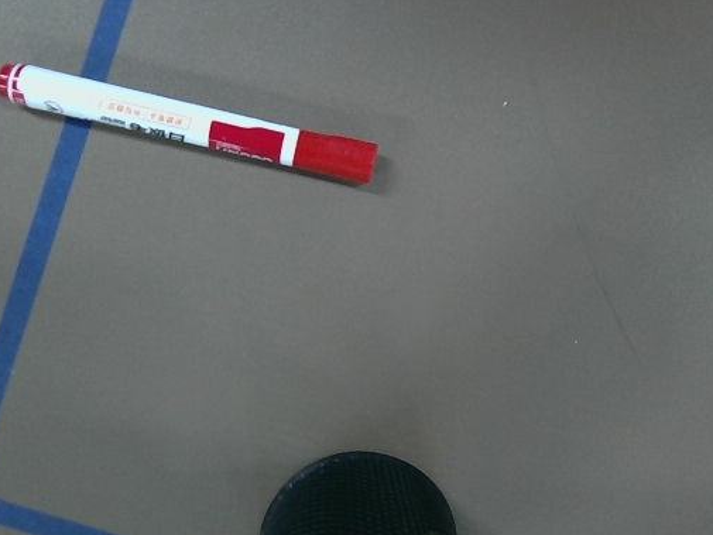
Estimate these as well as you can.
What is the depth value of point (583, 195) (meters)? It's 0.27 m away.
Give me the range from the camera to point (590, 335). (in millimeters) Around 273 mm.
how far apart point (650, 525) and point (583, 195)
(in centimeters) Around 15 cm.
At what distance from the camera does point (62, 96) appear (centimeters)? About 24 cm from the camera.
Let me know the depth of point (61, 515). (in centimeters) It's roughly 27 cm from the lens.
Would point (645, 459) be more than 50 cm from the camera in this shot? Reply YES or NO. NO.
